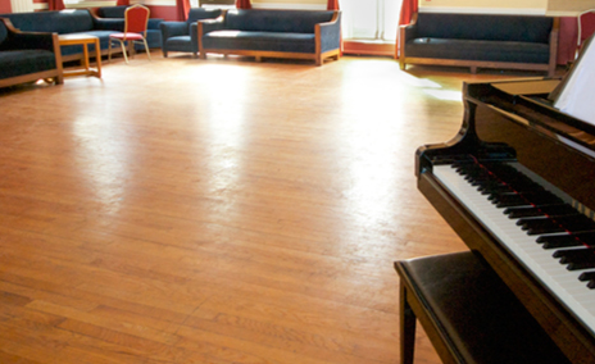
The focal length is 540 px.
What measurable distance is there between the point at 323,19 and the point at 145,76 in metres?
2.79

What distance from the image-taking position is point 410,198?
9.85 feet

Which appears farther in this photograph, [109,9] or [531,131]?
[109,9]

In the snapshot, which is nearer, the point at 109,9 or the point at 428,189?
the point at 428,189

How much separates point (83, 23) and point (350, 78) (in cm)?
434

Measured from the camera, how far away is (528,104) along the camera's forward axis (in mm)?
1596

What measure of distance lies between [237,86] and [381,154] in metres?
2.93

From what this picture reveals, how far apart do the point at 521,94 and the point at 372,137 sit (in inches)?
96.5

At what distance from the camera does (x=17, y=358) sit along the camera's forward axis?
1921 millimetres

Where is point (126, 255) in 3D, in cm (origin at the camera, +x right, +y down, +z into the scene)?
(-75, 31, 253)

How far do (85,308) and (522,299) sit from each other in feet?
5.46

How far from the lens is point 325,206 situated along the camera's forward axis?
294 cm

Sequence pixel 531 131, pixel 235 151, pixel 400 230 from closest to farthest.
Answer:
pixel 531 131 → pixel 400 230 → pixel 235 151

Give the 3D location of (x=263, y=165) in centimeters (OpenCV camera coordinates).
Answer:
(-22, -12, 362)

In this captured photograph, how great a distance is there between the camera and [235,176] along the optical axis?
345 cm

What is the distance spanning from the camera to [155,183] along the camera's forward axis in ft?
11.1

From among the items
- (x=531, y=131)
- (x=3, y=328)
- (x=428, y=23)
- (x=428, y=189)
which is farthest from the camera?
(x=428, y=23)

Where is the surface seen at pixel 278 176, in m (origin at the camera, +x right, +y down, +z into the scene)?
(-0.11, -0.05, 3.42)

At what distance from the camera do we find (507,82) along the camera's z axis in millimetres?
1902

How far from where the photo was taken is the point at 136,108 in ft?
17.3

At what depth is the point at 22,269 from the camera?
96.8 inches

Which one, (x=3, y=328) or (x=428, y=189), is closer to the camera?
(x=428, y=189)

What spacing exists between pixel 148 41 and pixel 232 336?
7667 millimetres
